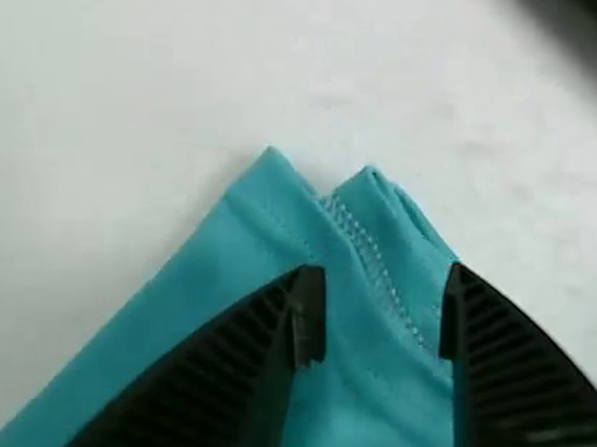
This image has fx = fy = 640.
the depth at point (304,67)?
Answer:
That's 19.5 cm.
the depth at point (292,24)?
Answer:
That's 19.5 cm.
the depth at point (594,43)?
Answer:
That's 18.2 cm.
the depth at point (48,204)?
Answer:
That's 21.0 cm.
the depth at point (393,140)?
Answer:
That's 19.3 cm.
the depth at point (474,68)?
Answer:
That's 18.8 cm.
